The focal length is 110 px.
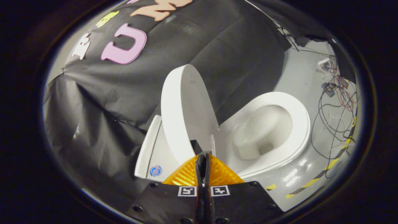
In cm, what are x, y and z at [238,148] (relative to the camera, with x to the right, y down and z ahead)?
(15.7, 16.6, 39.1)

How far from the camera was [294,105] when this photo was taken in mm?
242

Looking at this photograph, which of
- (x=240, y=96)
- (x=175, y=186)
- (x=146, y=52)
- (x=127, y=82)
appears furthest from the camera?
(x=240, y=96)

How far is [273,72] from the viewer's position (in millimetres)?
648

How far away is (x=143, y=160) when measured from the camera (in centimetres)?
29.5

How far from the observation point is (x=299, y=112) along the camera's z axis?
8.68 inches

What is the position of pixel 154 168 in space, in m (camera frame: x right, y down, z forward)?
(-0.149, 0.212, 0.293)

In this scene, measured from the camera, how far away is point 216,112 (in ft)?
2.43

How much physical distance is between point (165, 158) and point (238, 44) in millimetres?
786

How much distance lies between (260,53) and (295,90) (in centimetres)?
39.7

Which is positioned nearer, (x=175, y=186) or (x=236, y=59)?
(x=175, y=186)

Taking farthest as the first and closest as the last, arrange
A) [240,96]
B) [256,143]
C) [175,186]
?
[240,96] > [256,143] > [175,186]

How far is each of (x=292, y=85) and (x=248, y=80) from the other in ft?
1.28

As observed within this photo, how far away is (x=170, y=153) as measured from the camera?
0.37 m

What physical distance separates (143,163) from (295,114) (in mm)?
510

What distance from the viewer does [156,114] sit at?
0.68m

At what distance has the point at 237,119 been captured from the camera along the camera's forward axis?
0.43 meters

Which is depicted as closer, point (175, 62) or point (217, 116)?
point (175, 62)

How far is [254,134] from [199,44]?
598 millimetres

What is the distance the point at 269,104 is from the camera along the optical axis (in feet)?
1.12

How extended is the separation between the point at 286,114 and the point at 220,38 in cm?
57.5

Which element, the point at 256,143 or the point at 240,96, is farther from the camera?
the point at 240,96

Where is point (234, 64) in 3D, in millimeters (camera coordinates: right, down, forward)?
(218, -342, 588)
